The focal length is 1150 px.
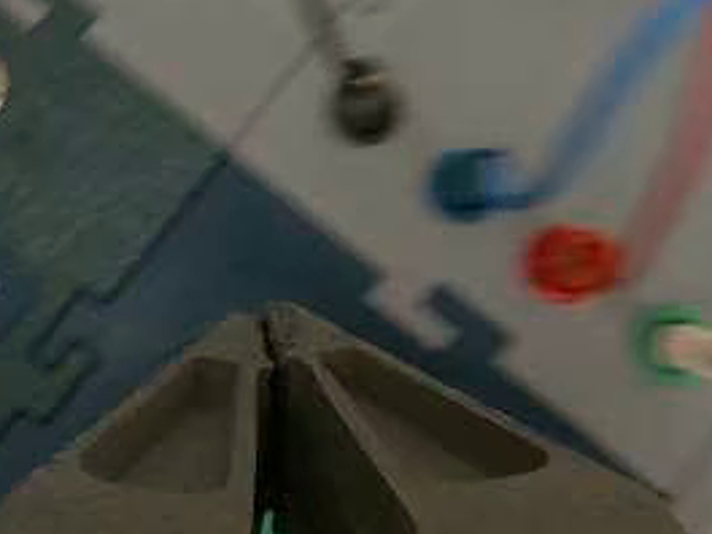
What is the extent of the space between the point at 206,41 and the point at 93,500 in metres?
0.147

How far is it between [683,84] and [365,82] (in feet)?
0.188

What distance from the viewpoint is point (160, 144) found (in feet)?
0.711

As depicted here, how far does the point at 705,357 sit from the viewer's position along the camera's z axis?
0.682 ft

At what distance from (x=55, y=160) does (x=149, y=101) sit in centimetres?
2.2

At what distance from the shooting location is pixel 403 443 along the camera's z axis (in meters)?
0.100

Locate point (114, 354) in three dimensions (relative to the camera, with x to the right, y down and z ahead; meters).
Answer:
(-0.046, 0.016, 0.215)

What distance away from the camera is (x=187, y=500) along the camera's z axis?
0.086 meters

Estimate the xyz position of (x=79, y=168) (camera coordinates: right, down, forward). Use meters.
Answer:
(-0.054, -0.019, 0.216)

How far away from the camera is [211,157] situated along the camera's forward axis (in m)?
0.217

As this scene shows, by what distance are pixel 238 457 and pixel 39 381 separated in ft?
0.423

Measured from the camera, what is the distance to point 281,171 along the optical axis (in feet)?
0.710

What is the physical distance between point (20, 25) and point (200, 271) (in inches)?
2.41

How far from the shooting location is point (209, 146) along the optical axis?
0.711 ft

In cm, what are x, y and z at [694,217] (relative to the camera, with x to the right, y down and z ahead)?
(5.9, -1.0, 21.5)

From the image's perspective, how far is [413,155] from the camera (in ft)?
0.710

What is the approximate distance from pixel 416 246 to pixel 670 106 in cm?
5.2

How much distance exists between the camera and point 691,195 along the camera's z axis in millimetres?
216
